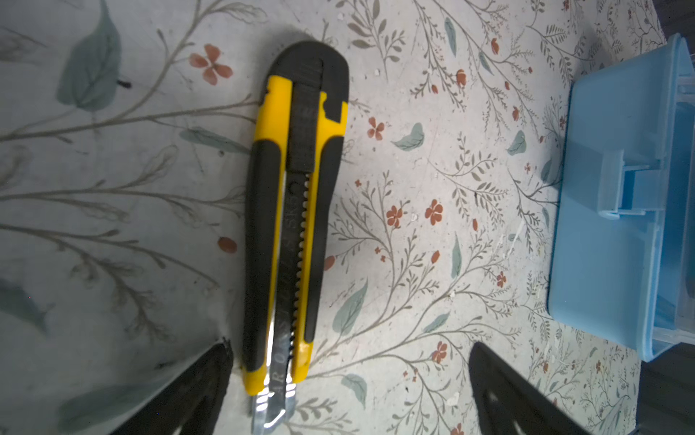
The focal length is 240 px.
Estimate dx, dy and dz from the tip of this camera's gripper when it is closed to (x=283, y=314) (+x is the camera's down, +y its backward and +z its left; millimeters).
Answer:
(-10, -16, 28)

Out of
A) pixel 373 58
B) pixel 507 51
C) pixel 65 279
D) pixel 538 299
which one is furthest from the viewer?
pixel 538 299

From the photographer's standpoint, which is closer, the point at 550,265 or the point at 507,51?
the point at 507,51

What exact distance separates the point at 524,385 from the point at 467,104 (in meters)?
0.170

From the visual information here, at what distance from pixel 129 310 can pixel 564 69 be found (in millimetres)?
396

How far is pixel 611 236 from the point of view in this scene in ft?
0.737

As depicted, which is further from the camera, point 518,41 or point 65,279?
point 518,41

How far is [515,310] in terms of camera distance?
0.231m

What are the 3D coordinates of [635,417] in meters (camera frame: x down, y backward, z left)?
(0.365, -0.477, -0.562)

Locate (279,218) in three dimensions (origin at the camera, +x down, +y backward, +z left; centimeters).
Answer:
(0.0, -10.1, 2.8)

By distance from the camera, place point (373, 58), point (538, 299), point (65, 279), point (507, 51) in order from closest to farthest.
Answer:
point (65, 279), point (373, 58), point (507, 51), point (538, 299)

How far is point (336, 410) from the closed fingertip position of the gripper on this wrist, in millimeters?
67

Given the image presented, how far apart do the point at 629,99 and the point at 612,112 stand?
0.013m

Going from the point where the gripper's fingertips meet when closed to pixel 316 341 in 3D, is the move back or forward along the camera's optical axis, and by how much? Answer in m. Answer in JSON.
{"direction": "forward", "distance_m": 0.035}

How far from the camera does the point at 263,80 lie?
4.32 inches

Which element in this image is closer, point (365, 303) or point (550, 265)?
point (365, 303)

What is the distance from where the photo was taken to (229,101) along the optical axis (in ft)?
0.339

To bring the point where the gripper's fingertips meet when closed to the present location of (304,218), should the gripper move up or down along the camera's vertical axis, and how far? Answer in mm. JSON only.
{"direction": "up", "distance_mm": 51}

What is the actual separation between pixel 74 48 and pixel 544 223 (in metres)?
0.346

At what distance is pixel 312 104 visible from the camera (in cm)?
10.3

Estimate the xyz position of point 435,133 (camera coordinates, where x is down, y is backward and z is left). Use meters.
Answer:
(-0.053, -0.166, -0.059)

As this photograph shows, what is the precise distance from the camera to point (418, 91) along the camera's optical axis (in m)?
0.157

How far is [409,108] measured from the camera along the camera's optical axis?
0.154m

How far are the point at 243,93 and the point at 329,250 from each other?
0.260ft

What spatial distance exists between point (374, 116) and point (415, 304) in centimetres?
11.5

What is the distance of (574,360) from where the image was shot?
31.1cm

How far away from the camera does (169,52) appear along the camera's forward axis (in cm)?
9.2
